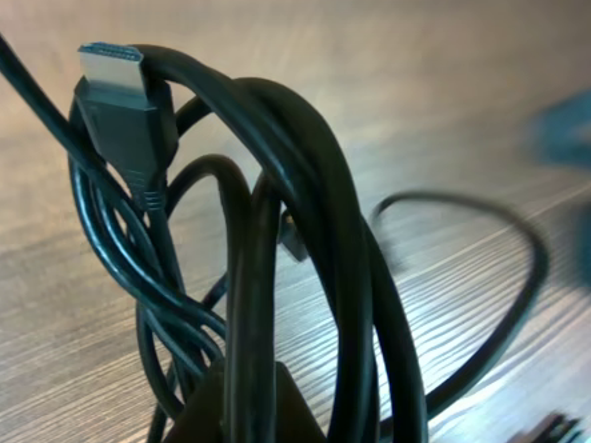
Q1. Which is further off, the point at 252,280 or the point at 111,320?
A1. the point at 111,320

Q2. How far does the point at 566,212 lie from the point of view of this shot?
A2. approx. 0.521 m

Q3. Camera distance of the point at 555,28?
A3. approx. 0.523 m

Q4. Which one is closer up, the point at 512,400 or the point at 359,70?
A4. the point at 359,70

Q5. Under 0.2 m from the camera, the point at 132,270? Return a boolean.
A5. true

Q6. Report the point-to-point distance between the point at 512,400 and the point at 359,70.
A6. approx. 0.362 m

